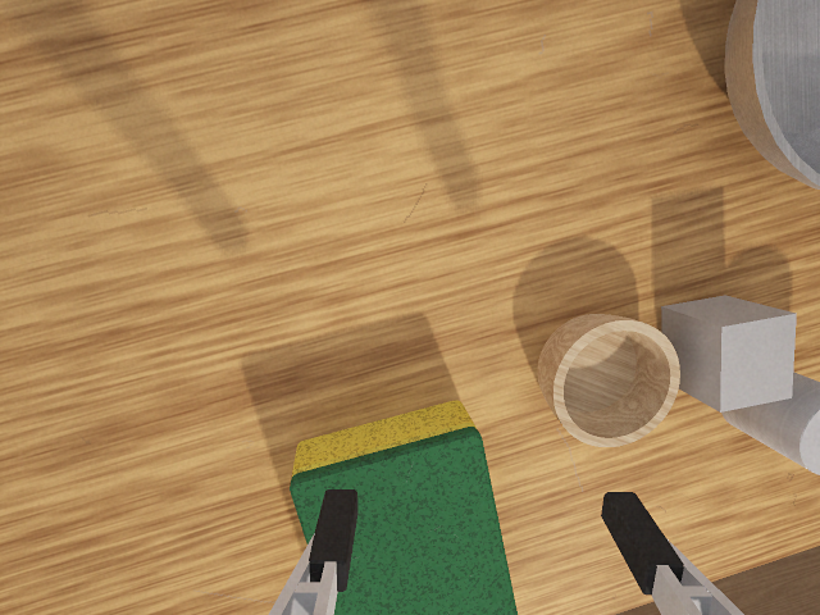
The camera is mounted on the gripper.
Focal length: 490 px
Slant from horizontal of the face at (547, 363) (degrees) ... 82°
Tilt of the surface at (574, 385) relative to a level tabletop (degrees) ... 0°
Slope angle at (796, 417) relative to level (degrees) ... 90°
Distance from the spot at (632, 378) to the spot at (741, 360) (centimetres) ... 3.9 centimeters
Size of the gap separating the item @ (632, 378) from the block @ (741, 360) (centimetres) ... 0.7 centimeters
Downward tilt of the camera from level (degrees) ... 75°
